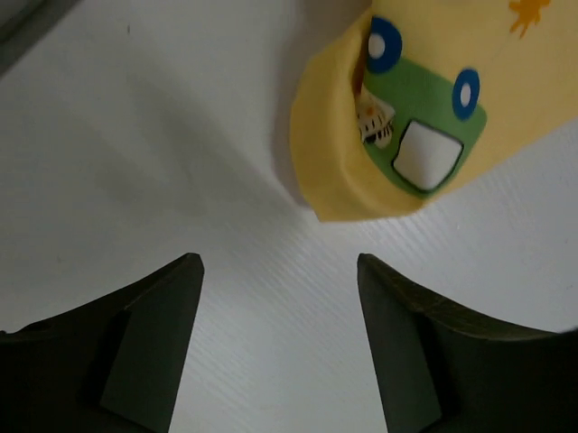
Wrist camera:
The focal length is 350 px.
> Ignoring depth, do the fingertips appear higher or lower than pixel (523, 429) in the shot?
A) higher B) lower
A)
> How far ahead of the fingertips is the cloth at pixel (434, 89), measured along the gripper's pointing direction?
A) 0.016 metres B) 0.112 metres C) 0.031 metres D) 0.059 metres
C)
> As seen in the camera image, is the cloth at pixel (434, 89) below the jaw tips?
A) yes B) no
B)
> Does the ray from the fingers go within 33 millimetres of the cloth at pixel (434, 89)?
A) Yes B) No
B)
